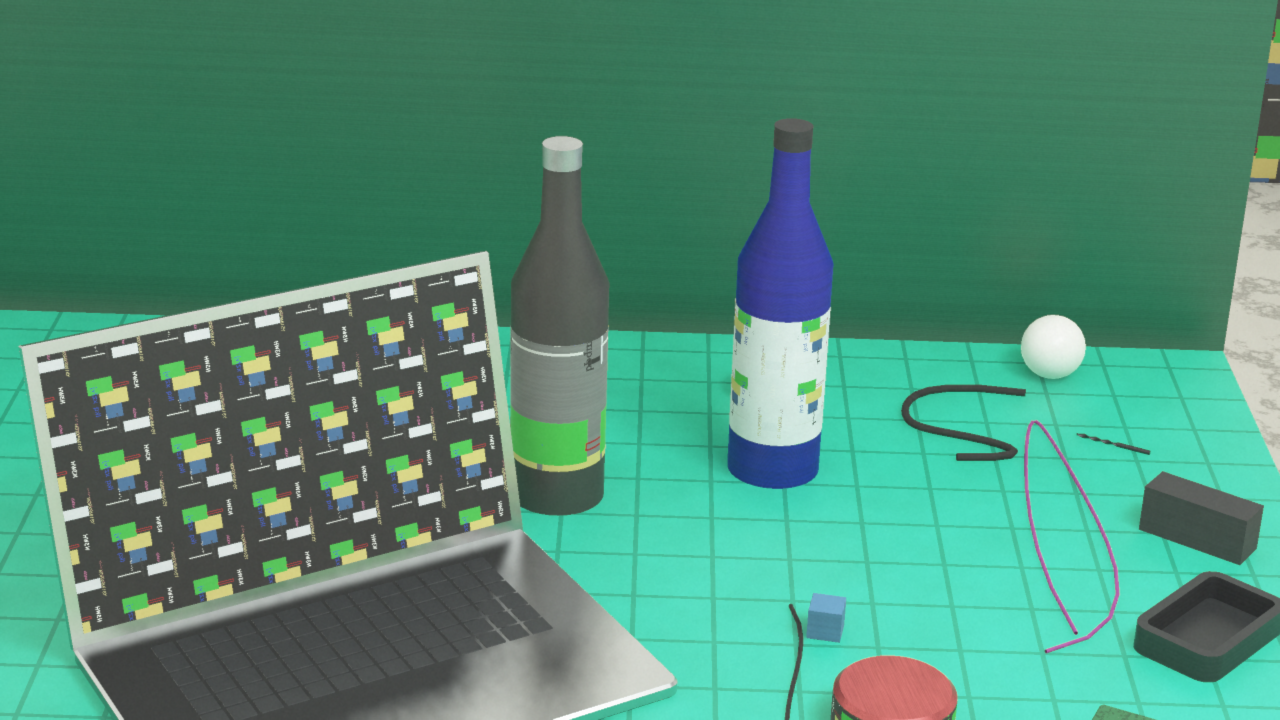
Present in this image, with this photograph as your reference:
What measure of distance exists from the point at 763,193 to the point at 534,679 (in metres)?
0.664

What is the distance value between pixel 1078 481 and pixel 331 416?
62.6cm

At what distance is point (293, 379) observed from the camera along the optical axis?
173.0cm

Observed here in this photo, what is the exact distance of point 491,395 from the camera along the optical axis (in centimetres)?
181.3

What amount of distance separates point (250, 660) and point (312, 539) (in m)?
0.121

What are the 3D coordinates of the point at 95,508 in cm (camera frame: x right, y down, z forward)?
(-38.3, 10.4, 166.9)

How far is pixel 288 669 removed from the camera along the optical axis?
1660mm

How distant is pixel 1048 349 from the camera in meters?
2.096

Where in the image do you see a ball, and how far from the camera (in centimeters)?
[1053,346], 209.5 centimeters

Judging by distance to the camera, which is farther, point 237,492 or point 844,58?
point 844,58

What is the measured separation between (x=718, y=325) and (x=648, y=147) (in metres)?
0.190

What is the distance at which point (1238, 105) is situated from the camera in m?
2.127

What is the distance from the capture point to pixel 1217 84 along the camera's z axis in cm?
211.8

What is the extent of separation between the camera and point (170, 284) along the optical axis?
87.55 inches

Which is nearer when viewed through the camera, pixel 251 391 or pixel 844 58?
pixel 251 391

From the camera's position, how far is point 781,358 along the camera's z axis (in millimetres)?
1882

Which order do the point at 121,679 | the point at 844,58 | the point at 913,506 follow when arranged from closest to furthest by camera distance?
the point at 121,679 < the point at 913,506 < the point at 844,58

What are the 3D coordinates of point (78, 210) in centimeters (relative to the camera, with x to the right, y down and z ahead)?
(-51.8, -13.8, 219.2)
